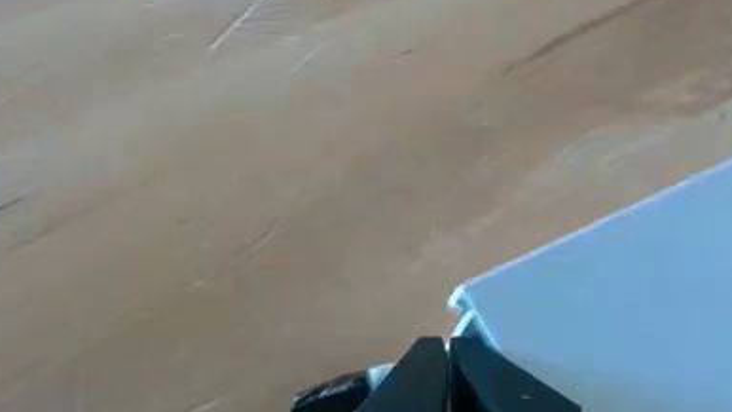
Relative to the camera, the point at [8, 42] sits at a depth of 18.9cm.
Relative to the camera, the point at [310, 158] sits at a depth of 17.6cm.
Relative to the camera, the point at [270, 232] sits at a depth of 16.3cm.
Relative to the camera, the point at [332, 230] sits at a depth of 16.5cm.
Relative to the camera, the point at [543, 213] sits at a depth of 17.2cm.
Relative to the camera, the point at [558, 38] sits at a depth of 20.6cm.
